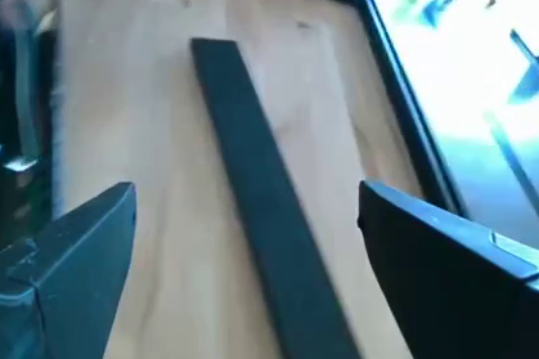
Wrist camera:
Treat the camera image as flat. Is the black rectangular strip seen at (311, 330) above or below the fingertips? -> Below
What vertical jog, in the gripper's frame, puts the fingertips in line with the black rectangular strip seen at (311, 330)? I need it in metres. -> Down: 0.148 m
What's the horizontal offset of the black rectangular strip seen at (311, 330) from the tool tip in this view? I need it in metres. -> Right: 0.050 m
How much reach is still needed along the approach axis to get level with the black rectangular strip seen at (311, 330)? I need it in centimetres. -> 9.9 cm
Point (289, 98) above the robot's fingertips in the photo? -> Yes
